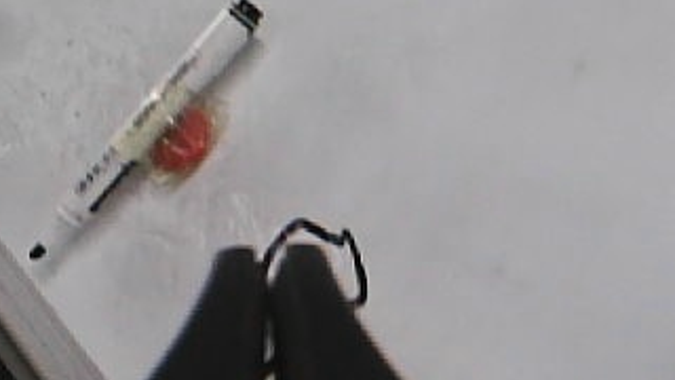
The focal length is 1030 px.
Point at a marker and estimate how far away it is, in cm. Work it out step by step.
Pixel: (230, 32)
Opposite edges: (61, 219), (254, 6)
Size in the image = sqrt((254 - 61)^2 + (219 - 6)^2) = 287 px
True size: about 12.5 cm
Depth = focal length * true size / size in the image = 1030 * 12.5 / 287 = 44.9 cm
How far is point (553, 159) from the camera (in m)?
0.354
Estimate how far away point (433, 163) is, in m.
0.374
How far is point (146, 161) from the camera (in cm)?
43.7
